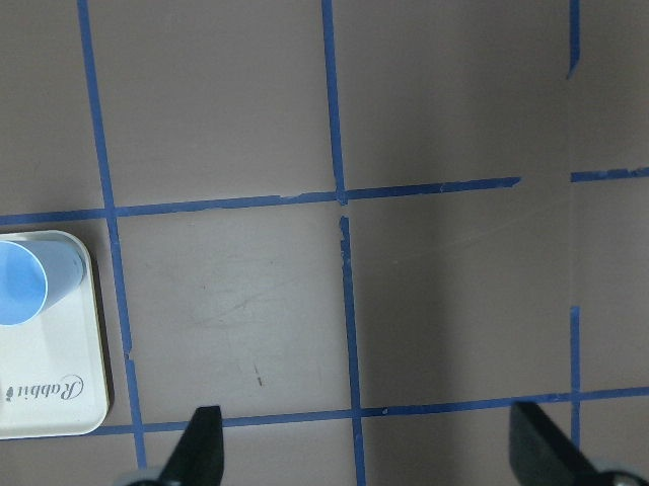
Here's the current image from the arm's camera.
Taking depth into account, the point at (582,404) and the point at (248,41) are 52cm apart.
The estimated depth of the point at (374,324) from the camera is 51cm.
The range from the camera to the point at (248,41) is 47cm.
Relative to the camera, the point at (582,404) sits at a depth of 52cm.
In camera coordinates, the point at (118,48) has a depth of 47cm.
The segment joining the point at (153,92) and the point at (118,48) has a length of 5cm.
